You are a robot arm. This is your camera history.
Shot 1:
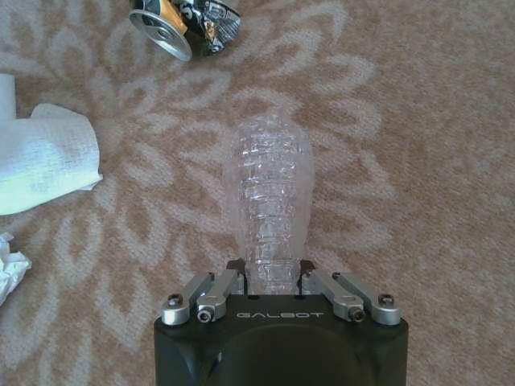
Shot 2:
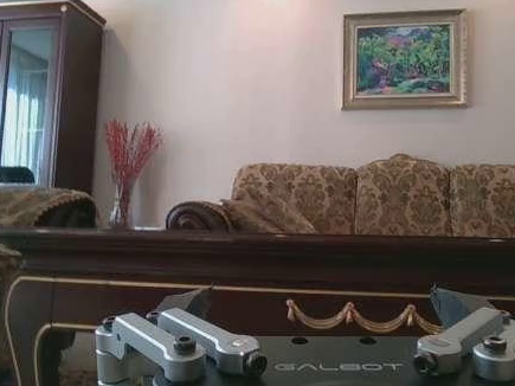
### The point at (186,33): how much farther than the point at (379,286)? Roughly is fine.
256 centimeters

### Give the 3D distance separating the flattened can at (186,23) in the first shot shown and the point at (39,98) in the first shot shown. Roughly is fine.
15 centimeters

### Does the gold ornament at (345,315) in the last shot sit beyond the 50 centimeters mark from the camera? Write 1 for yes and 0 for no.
1

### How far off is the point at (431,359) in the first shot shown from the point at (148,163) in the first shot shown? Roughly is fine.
24 centimeters

